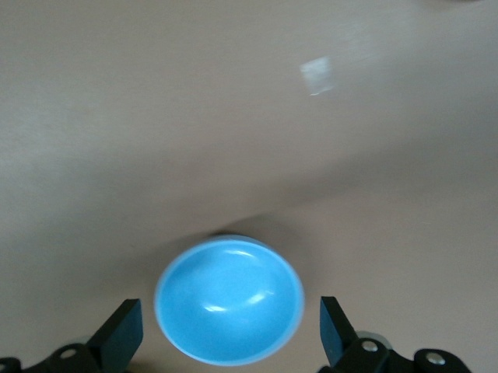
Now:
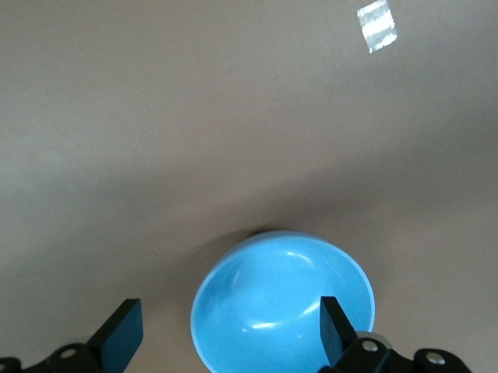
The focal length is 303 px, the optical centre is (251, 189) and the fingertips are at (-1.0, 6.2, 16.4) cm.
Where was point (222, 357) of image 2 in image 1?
[182, 333]
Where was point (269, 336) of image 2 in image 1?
[222, 319]
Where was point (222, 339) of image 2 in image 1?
[183, 319]
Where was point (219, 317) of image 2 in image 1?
[180, 300]
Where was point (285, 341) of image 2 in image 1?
[236, 324]
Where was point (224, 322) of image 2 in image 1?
[185, 305]
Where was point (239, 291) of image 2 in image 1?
[199, 279]
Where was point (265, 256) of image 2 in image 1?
[222, 252]
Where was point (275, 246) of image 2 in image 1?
[230, 246]
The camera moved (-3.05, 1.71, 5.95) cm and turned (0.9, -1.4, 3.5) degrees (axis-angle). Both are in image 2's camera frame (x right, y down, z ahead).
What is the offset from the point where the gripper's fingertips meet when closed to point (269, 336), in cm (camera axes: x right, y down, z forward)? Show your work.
Same point in image 1: (222, 319)
Lens distortion: small
Without the rotation = (222, 319) rotated by (-0.9, 1.4, -3.5) degrees = (237, 326)
Shift in x = 237 - 269 = -32 px
Pixels from centre = 237 - 251 = -14 px
Depth = (focal length * move right - pixels from centre * move ahead) / shift = (303 * (-3.05) - (-14) * 5.95) / (-32) = (-924.15 - (-83.3)) / (-32) = -840.85 / (-32) = 26.3 cm
Right of the camera = (x - centre x) * depth / focal length = (269 - 251) * 26.3 / 303 = 1.6 cm
Down from the camera = (y - centre y) * depth / focal length = (336 - 189) * 26.3 / 303 = 12.8 cm
Offset = (right, down, depth) - fingertips = (1.6, 12.8, 26.3) - (-1.0, 6.2, 16.4) = (2.6, 6.6, 9.9) cm
Would closing now pinch that exact spot? no
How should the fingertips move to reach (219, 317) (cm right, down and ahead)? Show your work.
Same point in image 1: (180, 300)
Lens distortion: small
Without the rotation = (180, 300) rotated by (-0.9, 1.4, -3.5) degrees = (194, 309)
Shift in x = 194 - 219 = -25 px
Pixels from centre = 194 - 251 = -57 px
Depth = (focal length * move right - pixels from centre * move ahead) / shift = (303 * (-3.05) - (-57) * 5.95) / (-25) = (-924.15 - (-339.15)) / (-25) = -585 / (-25) = 23.4 cm
Right of the camera = (x - centre x) * depth / focal length = (219 - 251) * 23.4 / 303 = -2.5 cm
Down from the camera = (y - centre y) * depth / focal length = (317 - 189) * 23.4 / 303 = 9.9 cm
Offset = (right, down, depth) - fingertips = (-2.5, 9.9, 23.4) - (-1.0, 6.2, 16.4) = (-1.5, 3.7, 7.0) cm
Would closing now pinch that exact spot? no
